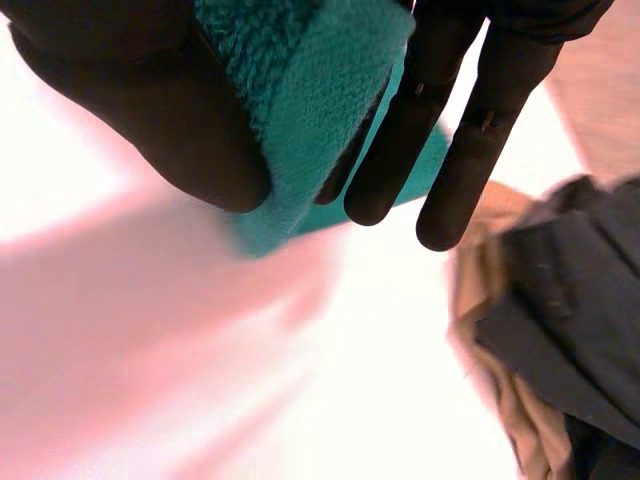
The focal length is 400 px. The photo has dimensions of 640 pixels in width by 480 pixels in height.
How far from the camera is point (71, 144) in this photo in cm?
17.9

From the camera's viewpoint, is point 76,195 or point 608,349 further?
point 608,349

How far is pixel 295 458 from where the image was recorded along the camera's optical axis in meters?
0.20

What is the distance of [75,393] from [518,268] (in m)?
0.25

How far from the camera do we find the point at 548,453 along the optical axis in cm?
27.1

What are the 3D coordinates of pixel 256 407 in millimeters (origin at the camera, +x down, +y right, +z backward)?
(85, -30, -195)

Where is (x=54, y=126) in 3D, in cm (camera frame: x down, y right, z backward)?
(-5.0, -11.9, -17.8)

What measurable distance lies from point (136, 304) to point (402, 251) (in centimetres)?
17.9

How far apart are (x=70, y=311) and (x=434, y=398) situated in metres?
0.22

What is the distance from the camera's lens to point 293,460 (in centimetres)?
19.9

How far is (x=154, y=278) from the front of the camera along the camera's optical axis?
18.5 centimetres

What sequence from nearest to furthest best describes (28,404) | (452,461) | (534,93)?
(28,404) < (452,461) < (534,93)

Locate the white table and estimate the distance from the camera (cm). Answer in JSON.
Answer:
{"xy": [380, 399], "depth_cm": 23.9}

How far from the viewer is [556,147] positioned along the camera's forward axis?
544 mm

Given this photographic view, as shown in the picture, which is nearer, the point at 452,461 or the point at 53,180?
the point at 53,180

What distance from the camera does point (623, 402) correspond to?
0.703ft

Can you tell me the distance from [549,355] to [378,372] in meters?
0.10

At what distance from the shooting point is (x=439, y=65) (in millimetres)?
118
